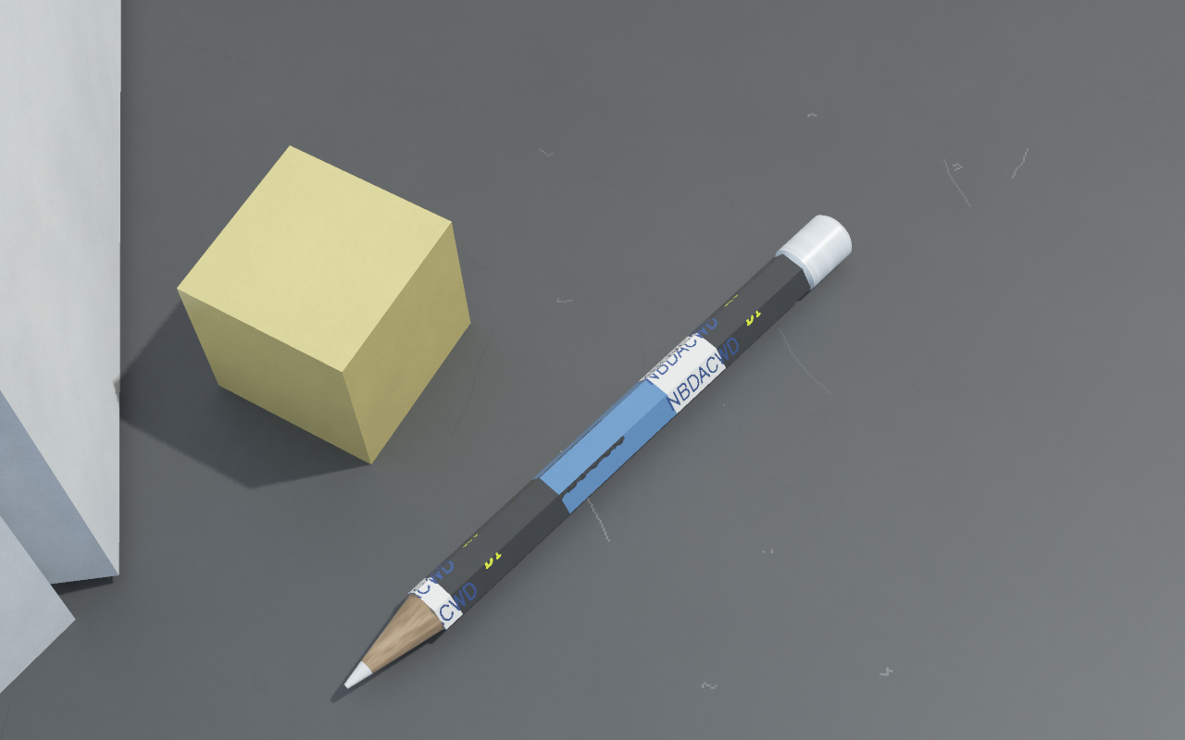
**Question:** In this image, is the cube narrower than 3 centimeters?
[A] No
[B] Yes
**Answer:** [A]

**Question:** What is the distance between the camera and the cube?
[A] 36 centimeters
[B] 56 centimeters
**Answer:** [A]

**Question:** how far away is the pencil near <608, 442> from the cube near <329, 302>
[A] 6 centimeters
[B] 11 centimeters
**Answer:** [A]

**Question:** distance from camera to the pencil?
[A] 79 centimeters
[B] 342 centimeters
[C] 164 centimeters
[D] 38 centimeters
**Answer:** [D]

